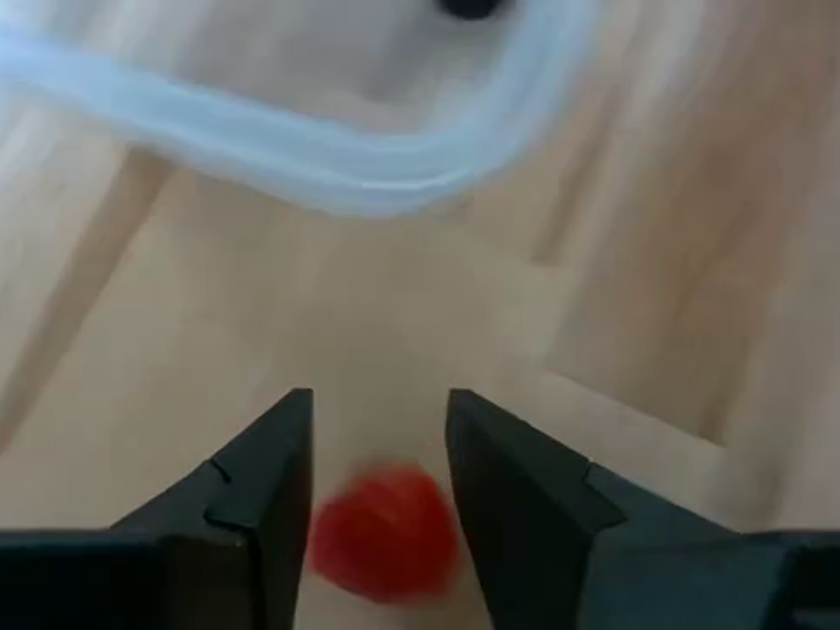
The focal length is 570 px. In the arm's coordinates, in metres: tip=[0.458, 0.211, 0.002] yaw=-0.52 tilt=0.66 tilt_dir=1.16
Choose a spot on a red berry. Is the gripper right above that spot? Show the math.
Red berry: at (382, 534)
Where the gripper would land: (390, 424)
Offset right in the image ≈ -0.001 m
Offset up in the image ≈ -0.022 m
Image right, in the arm's axes = (cos(yaw), sin(yaw)) = (cos(-0.52), sin(-0.52)) = (0.868, -0.497)
Image up, in the arm's axes = (-sin(yaw), cos(yaw)) = (0.497, 0.868)
Move = offset right * image right + offset up * image up = -0.001 * (0.868, -0.497) + (-0.022) * (0.497, 0.868) = (-0.012, -0.019) m
Goal = tip + move = (0.458, 0.211) + (-0.012, -0.019) = (0.446, 0.192) m
Length of the move = sqrt((-0.012)^2 + (-0.019)^2) = 0.022 m
Lined up (within 0.02 m)? 0.022 >= 0.02, so no
